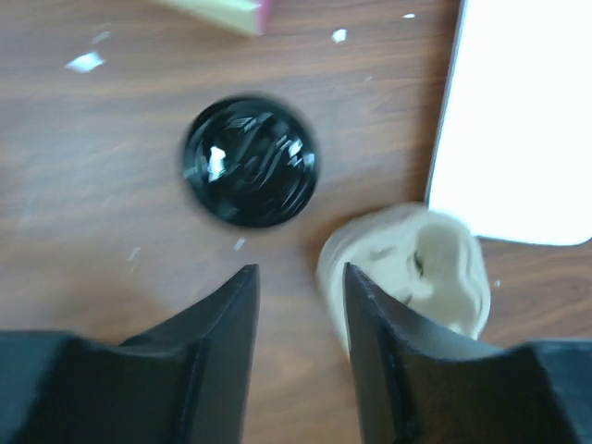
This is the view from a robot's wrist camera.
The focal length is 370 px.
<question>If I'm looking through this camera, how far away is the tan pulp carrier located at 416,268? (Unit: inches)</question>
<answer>11.0 inches from the camera.</answer>
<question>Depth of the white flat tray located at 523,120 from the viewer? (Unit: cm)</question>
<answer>Roughly 27.7 centimeters from the viewpoint.</answer>
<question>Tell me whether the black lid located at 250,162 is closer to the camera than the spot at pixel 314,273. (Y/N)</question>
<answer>Y</answer>
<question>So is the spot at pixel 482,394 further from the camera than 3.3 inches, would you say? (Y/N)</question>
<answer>N</answer>
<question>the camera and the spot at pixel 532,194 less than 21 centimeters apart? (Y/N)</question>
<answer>N</answer>
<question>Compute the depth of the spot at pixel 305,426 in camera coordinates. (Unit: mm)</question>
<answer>About 332 millimeters.</answer>
